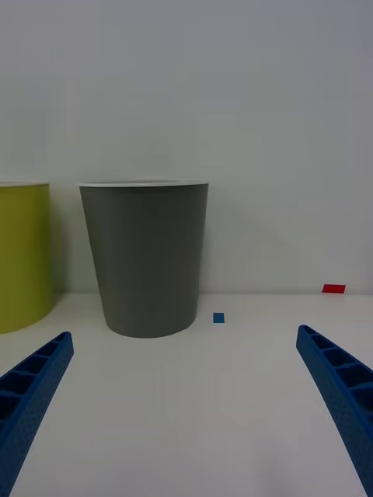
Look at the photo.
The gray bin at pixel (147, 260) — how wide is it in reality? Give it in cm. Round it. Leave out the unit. 16
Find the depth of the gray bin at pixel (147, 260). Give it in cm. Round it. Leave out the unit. 42
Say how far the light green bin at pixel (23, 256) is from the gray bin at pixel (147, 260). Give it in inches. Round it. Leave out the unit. 8
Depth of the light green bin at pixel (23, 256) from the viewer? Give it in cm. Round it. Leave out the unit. 46
